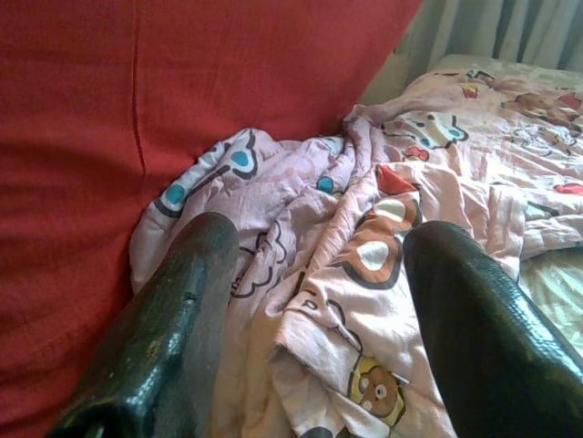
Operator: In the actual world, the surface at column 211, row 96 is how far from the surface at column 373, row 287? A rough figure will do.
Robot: 0.27 m
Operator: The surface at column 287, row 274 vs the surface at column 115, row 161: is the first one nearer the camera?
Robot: no
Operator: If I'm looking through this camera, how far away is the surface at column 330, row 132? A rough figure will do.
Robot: 0.80 m
